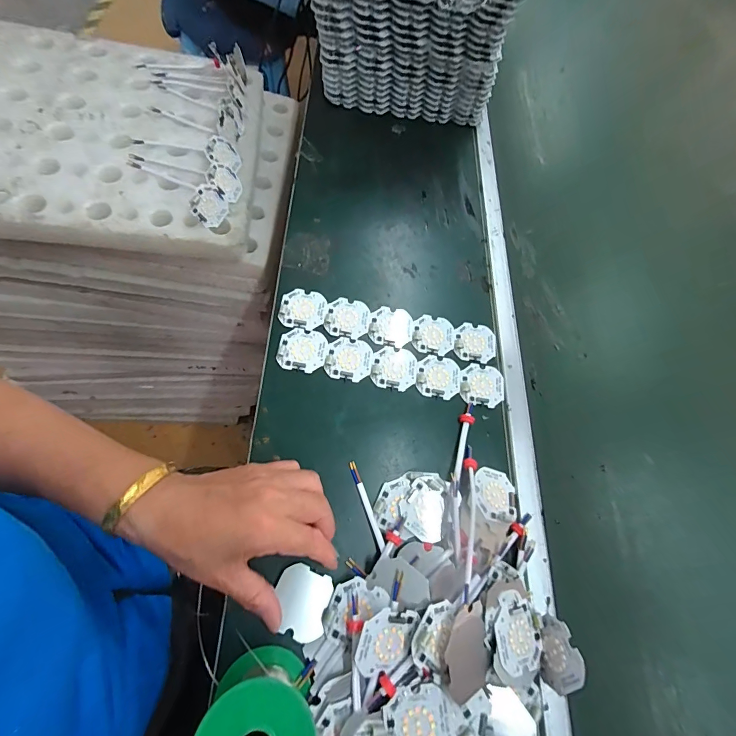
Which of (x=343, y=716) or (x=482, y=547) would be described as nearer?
(x=343, y=716)

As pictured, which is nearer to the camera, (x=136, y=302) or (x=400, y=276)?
(x=400, y=276)

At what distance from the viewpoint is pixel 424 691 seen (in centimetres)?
26.6

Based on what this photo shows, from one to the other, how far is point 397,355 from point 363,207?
20.7 centimetres

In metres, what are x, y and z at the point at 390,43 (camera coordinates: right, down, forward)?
(0.028, -0.405, 0.471)

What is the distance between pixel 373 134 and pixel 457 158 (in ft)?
0.409

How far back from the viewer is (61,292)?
1.946 feet

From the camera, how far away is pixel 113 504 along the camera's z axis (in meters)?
0.249

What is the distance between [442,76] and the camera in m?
0.507

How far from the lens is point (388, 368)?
0.390 m

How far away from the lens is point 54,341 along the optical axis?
714 mm

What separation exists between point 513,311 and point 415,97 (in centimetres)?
34.3

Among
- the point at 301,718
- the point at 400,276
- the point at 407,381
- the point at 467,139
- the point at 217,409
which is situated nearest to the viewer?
the point at 301,718

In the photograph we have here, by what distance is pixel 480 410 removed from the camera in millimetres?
391

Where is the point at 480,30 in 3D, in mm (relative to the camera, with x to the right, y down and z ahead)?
(135, -404, 451)

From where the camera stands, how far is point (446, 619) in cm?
28.3

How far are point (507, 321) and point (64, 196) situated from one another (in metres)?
0.551

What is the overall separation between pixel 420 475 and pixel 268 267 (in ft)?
1.205

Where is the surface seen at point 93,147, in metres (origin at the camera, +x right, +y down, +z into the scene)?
(-0.360, -0.288, 0.493)

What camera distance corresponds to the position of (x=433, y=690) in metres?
0.266

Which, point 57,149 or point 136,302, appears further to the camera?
point 136,302

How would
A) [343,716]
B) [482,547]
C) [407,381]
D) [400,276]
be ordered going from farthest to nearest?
[400,276] > [407,381] > [482,547] > [343,716]

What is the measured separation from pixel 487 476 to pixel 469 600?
0.106m
